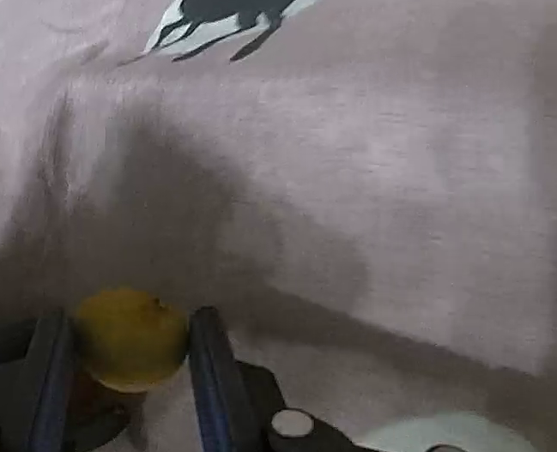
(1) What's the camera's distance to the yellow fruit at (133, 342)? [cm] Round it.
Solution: Maybe 11 cm.
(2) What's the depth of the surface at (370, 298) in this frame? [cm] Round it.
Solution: Depth: 12 cm.
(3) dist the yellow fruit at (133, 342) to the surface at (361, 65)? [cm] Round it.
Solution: Straight line: 8 cm.
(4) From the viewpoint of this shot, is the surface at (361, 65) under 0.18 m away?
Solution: Yes.
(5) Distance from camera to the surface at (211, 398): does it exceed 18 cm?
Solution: No.
